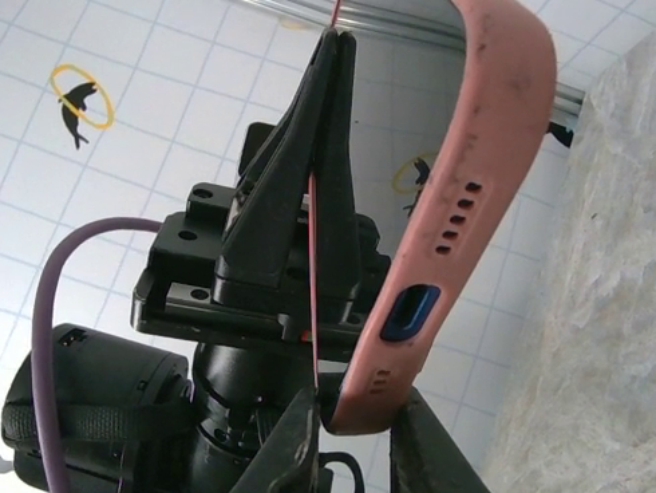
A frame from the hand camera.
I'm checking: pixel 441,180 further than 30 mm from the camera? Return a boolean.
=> true
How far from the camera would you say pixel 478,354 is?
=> It's about 714 mm away.
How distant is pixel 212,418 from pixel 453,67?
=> It's about 181 mm.
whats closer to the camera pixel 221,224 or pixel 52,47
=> It looks like pixel 221,224 is nearer.
